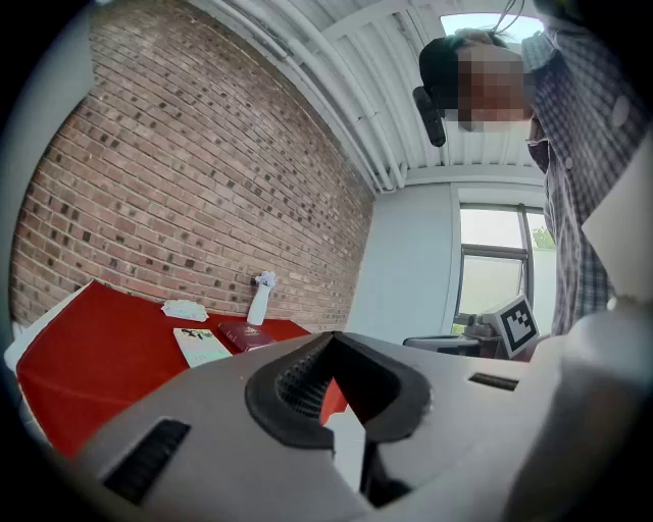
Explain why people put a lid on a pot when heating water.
A lid traps heat so the water boils sooner.
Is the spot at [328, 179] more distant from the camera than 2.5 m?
no
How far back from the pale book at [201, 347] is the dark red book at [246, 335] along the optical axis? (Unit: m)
0.16 m
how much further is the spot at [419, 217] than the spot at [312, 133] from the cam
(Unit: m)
0.61 m
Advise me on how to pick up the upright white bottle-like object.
Grip it gently around the middle and keep it upright as you lift.
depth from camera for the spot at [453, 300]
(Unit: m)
1.26 m
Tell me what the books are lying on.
A red surface
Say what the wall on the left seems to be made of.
It seems to be made of bricks.
